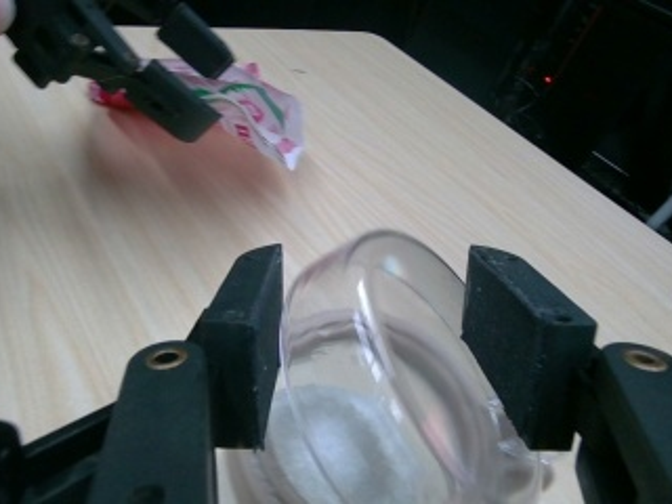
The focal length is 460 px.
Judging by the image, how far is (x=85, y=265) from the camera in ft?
0.827

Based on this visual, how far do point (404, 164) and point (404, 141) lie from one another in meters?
0.044

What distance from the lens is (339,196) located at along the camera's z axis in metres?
0.364

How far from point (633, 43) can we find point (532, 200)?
1.475 metres

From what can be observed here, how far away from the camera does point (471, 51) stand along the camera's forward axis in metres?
1.518

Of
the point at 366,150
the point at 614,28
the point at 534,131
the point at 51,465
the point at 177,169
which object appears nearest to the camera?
the point at 51,465

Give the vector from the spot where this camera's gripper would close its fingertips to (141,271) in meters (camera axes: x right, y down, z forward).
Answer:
(-0.119, 0.005, 0.147)

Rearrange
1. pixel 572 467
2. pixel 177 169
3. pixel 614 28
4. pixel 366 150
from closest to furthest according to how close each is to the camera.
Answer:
pixel 572 467, pixel 177 169, pixel 366 150, pixel 614 28

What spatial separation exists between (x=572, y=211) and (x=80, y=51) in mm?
442

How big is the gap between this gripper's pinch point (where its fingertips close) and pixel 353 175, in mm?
288

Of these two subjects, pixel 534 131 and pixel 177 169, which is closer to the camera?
pixel 177 169

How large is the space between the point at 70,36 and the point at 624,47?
1.848m

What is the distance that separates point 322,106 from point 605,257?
12.11 inches

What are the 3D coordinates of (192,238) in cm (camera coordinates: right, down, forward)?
(-9.1, -0.9, 28.9)

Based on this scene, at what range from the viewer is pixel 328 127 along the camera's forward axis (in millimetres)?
438

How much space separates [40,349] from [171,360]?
0.615 feet

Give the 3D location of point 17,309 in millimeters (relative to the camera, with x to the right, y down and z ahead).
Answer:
(-157, 28, 223)

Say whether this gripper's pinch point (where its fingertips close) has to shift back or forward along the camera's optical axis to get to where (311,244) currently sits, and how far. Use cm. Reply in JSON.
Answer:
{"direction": "forward", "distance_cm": 20.3}

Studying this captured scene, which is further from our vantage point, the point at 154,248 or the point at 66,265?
the point at 154,248

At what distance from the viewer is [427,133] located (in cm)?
49.0

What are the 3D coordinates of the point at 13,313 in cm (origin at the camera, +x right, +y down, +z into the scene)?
(-15.7, 3.0, 22.1)

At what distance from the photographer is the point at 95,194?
0.292 metres

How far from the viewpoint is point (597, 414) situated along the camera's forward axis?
0.067m

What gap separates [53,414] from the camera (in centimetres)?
19.4

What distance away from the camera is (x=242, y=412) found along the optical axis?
0.239 feet

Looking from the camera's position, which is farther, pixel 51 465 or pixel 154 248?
pixel 154 248

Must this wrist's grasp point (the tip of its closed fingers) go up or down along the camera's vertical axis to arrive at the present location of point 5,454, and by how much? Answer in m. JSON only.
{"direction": "down", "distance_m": 0.018}
